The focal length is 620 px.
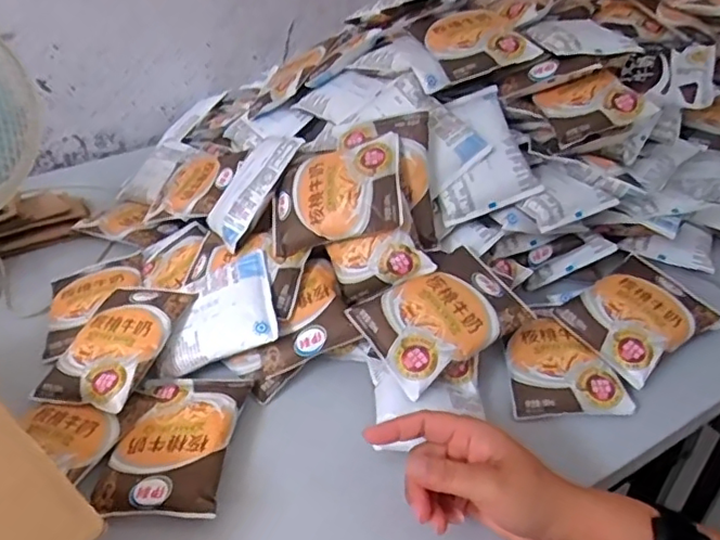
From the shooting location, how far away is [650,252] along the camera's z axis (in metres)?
0.688

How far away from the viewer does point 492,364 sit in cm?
56.0

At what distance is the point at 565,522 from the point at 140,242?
538 millimetres

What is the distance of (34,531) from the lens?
0.349 metres

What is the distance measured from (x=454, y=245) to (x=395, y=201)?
83 mm

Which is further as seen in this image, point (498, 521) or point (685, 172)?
point (685, 172)

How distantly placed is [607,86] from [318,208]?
1.018 ft

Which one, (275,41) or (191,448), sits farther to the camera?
(275,41)

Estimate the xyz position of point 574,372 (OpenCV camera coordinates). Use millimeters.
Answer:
(184, 88, 532)

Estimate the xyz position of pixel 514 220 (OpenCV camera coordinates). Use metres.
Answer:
(0.149, -0.048, 0.595)

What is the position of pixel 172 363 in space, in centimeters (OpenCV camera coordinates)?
(-16.7, 8.4, 55.1)

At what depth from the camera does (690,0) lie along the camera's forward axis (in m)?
0.733

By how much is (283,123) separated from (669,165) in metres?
0.442

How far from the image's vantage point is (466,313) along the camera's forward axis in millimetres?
525

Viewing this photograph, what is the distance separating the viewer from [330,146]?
26.41 inches

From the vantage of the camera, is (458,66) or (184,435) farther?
(458,66)

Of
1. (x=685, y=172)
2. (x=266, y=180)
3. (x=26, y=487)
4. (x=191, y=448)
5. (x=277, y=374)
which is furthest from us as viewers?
(x=685, y=172)

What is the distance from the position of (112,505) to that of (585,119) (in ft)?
1.721

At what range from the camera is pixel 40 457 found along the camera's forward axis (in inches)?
15.30

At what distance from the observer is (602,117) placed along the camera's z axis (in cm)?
58.9

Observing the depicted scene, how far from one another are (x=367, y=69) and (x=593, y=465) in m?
0.450

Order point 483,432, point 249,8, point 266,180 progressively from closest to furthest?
point 483,432 → point 266,180 → point 249,8

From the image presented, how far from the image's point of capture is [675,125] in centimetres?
70.8
